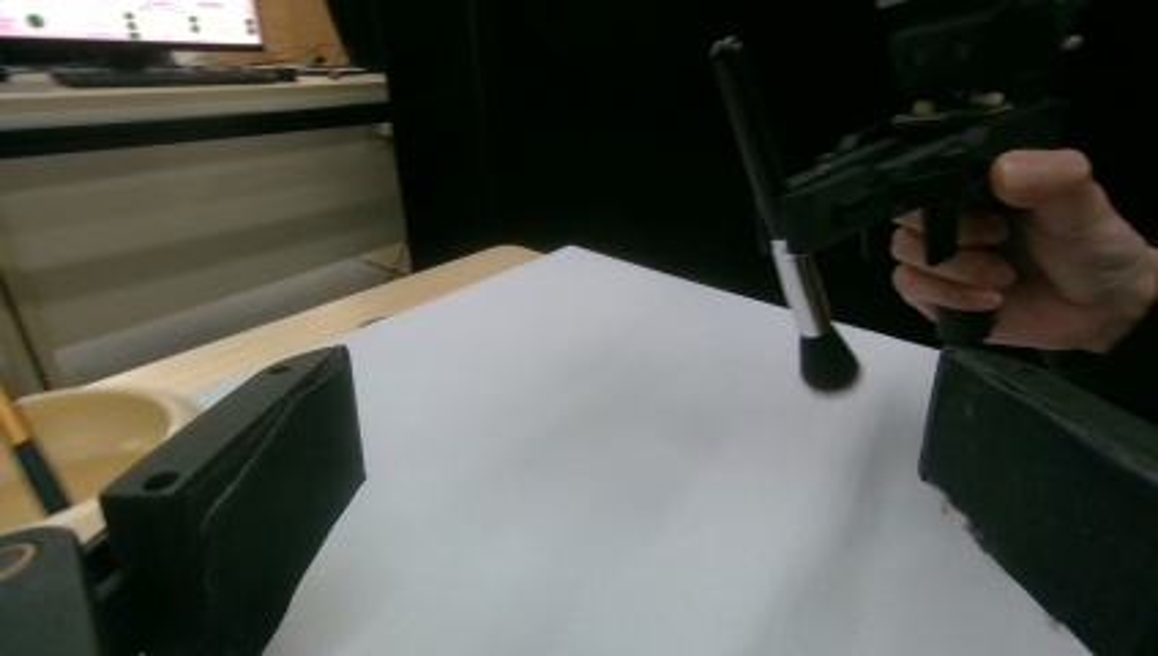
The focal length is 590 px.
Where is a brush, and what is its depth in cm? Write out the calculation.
Position in the image: (831, 367)
Edge pixels: (713, 45), (837, 390)
Size in pixels = √((837 - 713)² + (390 - 45)²) = 367 px
Real size ≈ 14.2 cm
Depth = focal length × real size / size in pixels = 590 × 14.2 / 367 = 22.8 cm
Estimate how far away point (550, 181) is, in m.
1.426
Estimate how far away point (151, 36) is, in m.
1.458
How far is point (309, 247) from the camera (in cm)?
167.3
